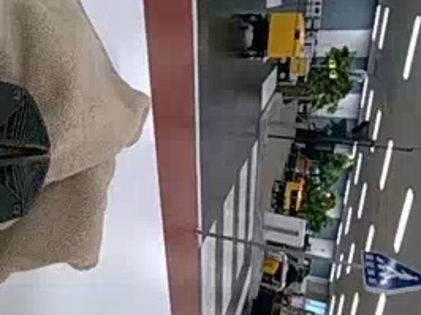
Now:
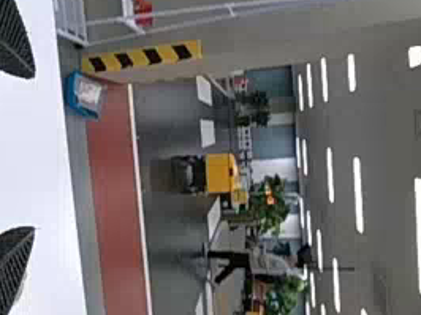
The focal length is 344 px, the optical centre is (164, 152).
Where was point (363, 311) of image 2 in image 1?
[409, 190]
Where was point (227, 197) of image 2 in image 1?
[285, 67]
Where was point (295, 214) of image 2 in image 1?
[356, 93]
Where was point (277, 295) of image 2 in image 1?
[321, 170]
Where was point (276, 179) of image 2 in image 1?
[344, 51]
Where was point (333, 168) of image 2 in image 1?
[417, 40]
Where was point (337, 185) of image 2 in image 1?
[418, 61]
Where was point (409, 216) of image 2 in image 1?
out of view
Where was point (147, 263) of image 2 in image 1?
[199, 123]
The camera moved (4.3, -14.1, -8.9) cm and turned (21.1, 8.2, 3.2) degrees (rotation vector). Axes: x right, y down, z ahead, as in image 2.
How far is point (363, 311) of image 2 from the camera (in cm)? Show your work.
Same point in image 1: (409, 190)
Lens distortion: small
With the camera's turn undone = (409, 190) rotated by (-21.1, -8.2, -3.2) degrees = (367, 307)
Shift in x = 367 - 363 = 4 px, too small to triangulate
Depth ≈ 595.8 cm
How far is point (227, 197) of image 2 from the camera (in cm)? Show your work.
Same point in image 1: (285, 67)
Lens distortion: small
With the camera's turn undone = (285, 67) rotated by (-21.1, -8.2, -3.2) degrees = (228, 192)
Shift in y = 192 - 197 = -5 px, too small to triangulate
Depth ≈ 899.9 cm
